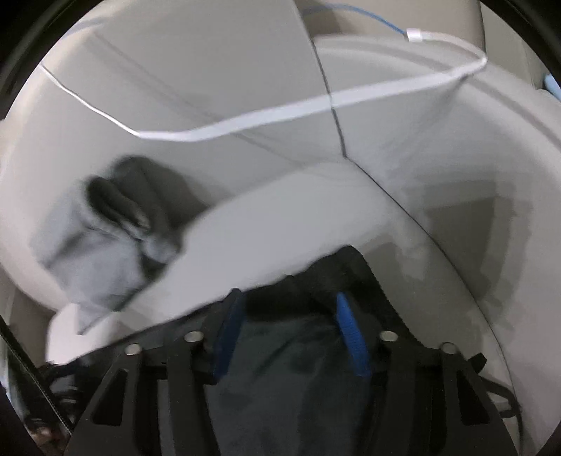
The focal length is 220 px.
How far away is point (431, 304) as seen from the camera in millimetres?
160

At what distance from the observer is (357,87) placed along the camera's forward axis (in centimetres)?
17.8

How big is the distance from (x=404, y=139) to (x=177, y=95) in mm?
272

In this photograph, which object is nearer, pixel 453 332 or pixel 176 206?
pixel 453 332

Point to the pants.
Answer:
[287,367]

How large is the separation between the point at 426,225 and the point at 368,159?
0.110 metres

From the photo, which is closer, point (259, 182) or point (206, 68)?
point (206, 68)

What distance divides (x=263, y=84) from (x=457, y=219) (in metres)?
0.279

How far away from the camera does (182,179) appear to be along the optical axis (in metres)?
0.305

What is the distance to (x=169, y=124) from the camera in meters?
0.239

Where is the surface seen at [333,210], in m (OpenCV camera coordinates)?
(0.059, -0.033, 0.247)

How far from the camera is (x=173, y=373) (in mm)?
51

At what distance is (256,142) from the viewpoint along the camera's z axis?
11.87 inches

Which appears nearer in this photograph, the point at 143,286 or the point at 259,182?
the point at 143,286

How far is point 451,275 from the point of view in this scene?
0.541ft

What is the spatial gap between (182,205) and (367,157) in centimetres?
29.6

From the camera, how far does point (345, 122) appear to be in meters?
0.250

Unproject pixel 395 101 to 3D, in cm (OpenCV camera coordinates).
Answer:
(9.8, -11.9, 14.1)
